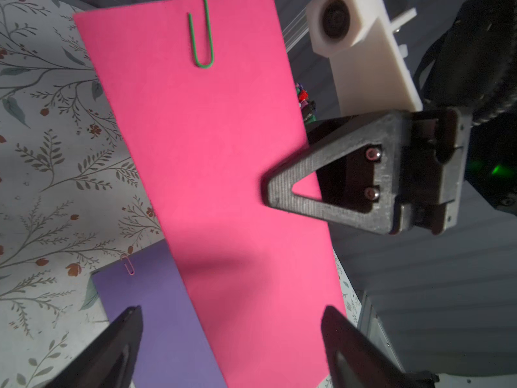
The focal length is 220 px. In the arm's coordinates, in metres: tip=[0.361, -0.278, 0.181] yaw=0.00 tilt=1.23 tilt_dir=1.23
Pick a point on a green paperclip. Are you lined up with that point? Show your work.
Green paperclip: at (201, 40)
Going straight down, the gripper lands at: (202, 321)
Offset right in the image ~ -0.054 m
Offset up in the image ~ 0.090 m
Image right, in the arm's axes = (cos(yaw), sin(yaw)) = (cos(0.00), sin(0.00)) = (1.000, 0.000)
Image up, in the arm's axes = (-sin(yaw), cos(yaw)) = (0.000, 1.000)
Move = offset right * image right + offset up * image up = -0.054 * (1.000, 0.000) + 0.090 * (0.000, 1.000) = (-0.054, 0.090) m
New position = tip + move = (0.361, -0.278) + (-0.054, 0.090) = (0.307, -0.188) m
Length of the move = sqrt((-0.054)**2 + 0.090**2) = 0.105 m
Lined up (within 0.02 m)? 0.105 >= 0.02, so no
